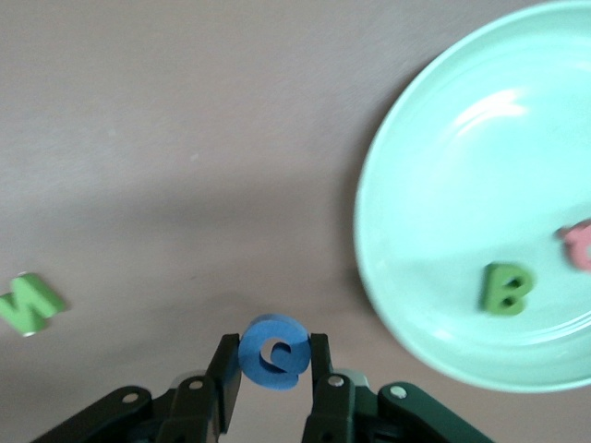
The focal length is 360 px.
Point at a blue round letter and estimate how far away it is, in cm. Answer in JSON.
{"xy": [275, 353], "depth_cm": 14.9}
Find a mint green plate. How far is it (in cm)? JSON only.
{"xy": [461, 138], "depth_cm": 19.4}
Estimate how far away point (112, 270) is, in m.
0.220
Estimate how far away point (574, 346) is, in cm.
20.4
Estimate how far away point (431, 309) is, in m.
0.210
